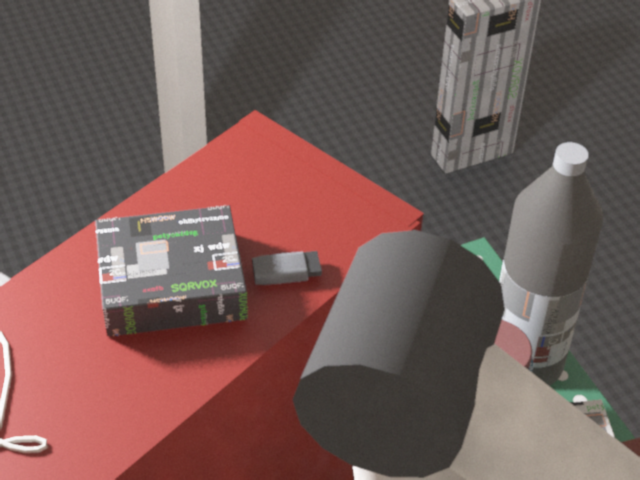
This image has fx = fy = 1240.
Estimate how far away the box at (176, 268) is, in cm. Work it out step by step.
Real size: about 8.7 cm
Endpoints: (100, 278), (240, 261)
Apparent size = sqrt((240 - 100)^2 + (278 - 261)^2) = 141 px
Distance from the camera = focal length * real size / apparent size = 1240 * 8.7 / 141 = 76.5 cm
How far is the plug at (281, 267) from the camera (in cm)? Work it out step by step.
Real size: about 4.3 cm
Endpoints: (253, 271), (319, 264)
Apparent size = sqrt((319 - 253)^2 + (271 - 264)^2) = 66 px
Distance from the camera = focal length * real size / apparent size = 1240 * 4.3 / 66 = 80.8 cm
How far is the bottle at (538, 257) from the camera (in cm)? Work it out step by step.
Real size: about 8.6 cm
Endpoints: (506, 249), (589, 271)
Apparent size = sqrt((589 - 506)^2 + (271 - 249)^2) = 86 px
Distance from the camera = focal length * real size / apparent size = 1240 * 8.6 / 86 = 124.0 cm
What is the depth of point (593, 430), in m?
0.614
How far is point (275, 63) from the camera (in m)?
3.248
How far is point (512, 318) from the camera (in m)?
1.297
